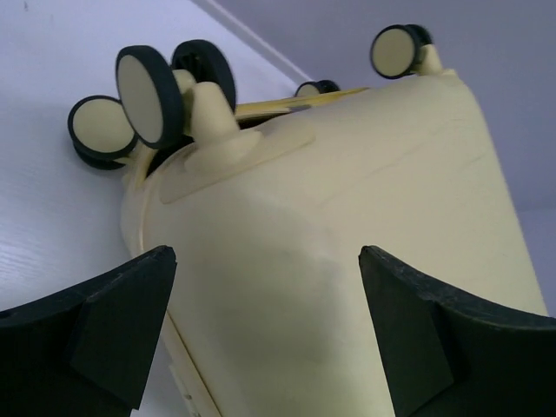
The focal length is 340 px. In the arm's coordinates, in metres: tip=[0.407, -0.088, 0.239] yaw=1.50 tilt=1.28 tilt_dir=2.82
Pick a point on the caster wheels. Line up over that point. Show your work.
Caster wheels: pixel (147, 92)
Spot straight below the gripper: (232, 258)
Offset right in the picture ≈ -0.049 m
Offset up in the picture ≈ 0.081 m
Picture right, in the arm's axes = (cos(yaw), sin(yaw)) = (cos(1.50), sin(1.50)) = (0.071, 0.997)
Picture up, in the arm's axes = (-sin(yaw), cos(yaw)) = (-0.997, 0.071)
Move = offset right × picture right + offset up × picture up = -0.049 × (0.071, 0.997) + 0.081 × (-0.997, 0.071) = (-0.084, -0.043) m
Target = tip + move = (0.407, -0.088) + (-0.084, -0.043) = (0.323, -0.131) m
Length of the move = √((-0.084)² + (-0.043)²) = 0.094 m
Lined up before moving (within 0.02 m)? 0.094 ≥ 0.02, so no
